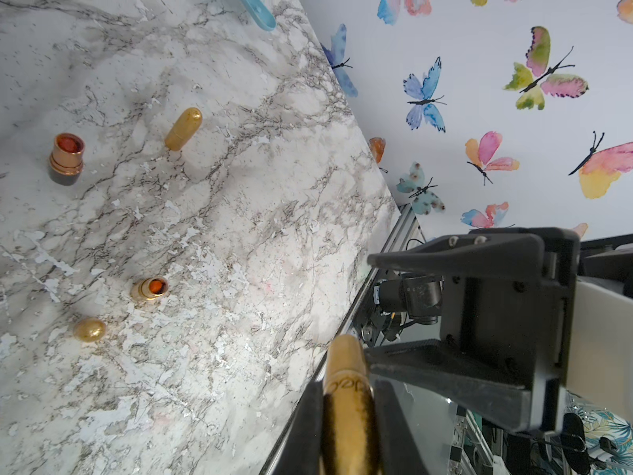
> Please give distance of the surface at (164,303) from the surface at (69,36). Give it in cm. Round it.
26 centimeters.
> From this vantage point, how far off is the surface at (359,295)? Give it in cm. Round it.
53 centimeters.
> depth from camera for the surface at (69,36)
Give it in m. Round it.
0.29 meters.
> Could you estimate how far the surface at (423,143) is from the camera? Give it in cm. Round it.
64 centimeters.
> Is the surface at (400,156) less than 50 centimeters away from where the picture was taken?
No.
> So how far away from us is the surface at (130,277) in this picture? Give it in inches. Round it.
11 inches.
